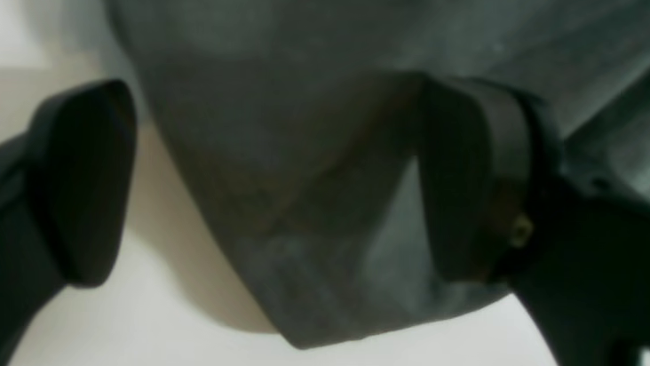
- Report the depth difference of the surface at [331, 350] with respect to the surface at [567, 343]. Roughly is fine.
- 7 cm
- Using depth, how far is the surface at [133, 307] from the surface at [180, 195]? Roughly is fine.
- 3 cm
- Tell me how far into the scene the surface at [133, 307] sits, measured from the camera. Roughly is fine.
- 13 cm
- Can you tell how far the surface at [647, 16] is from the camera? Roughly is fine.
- 12 cm
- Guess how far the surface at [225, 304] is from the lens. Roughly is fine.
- 14 cm
